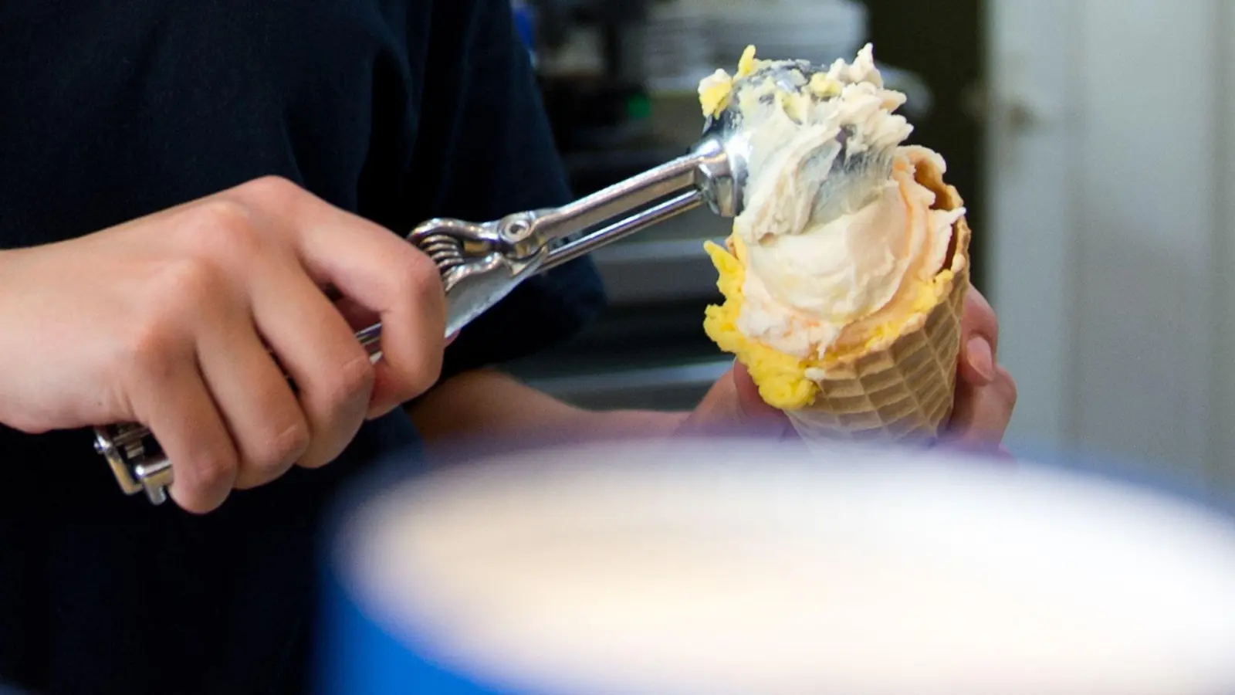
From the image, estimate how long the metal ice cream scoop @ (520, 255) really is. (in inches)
7.7 inches.

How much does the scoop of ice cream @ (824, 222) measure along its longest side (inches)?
3.6 inches.

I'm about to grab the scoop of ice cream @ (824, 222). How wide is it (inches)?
2.3 inches.

